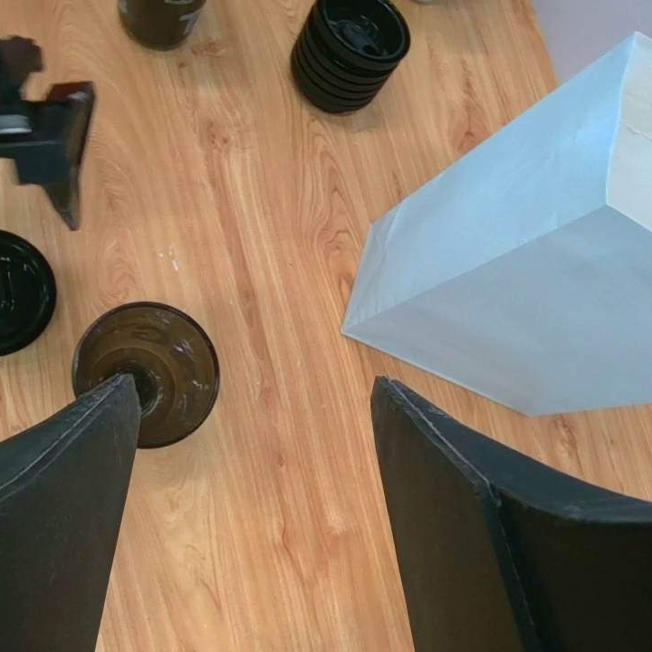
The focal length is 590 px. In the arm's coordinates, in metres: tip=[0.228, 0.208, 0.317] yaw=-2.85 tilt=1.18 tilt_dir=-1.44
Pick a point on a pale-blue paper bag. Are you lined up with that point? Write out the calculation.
Pale-blue paper bag: pixel (557, 299)
Spot straight below the gripper: (108, 450)
Offset right in the image: about 0.228 m
Offset up in the image: about 0.080 m
Image right, in the arm's axes = (cos(yaw), sin(yaw)) = (cos(-2.85), sin(-2.85)) = (-0.958, -0.287)
Image up, in the arm's axes = (-sin(yaw), cos(yaw)) = (0.287, -0.958)
Move = offset right * image right + offset up * image up = 0.228 * (-0.958, -0.287) + 0.080 * (0.287, -0.958) = (-0.195, -0.142) m
New position = tip + move = (0.228, 0.208) + (-0.195, -0.142) = (0.033, 0.066) m
Distance to move = sqrt((-0.195)^2 + (-0.142)^2) = 0.241 m
Lined up (within 0.02 m)? 0.241 >= 0.02, so no
